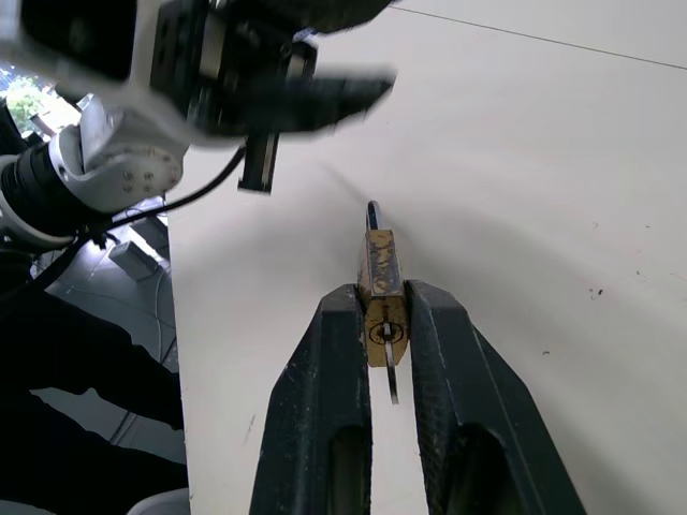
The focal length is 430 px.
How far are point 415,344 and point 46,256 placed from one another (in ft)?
0.977

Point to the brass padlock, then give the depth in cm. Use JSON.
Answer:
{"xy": [381, 282], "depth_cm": 9.5}

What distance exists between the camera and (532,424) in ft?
0.201

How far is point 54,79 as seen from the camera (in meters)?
0.130

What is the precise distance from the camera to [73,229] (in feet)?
0.876

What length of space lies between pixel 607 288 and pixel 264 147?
6.53 inches

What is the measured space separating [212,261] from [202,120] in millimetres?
210

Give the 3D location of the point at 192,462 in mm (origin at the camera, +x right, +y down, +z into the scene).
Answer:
(-82, 116, 236)

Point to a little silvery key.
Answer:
[390,383]

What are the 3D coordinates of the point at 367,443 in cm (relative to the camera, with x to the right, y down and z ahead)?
(0.4, 2.7, 6.2)

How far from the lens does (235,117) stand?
15.6 cm

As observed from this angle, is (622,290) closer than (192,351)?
Yes

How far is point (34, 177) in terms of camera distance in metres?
0.242

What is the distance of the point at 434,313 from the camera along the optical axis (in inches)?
3.09

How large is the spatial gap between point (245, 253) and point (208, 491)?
17.0 centimetres

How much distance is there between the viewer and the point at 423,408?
7.3cm

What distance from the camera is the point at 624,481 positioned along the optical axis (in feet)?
0.484

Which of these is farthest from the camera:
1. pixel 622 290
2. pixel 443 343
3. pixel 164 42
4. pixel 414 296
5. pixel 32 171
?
pixel 32 171

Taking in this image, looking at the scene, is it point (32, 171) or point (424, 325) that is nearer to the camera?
point (424, 325)
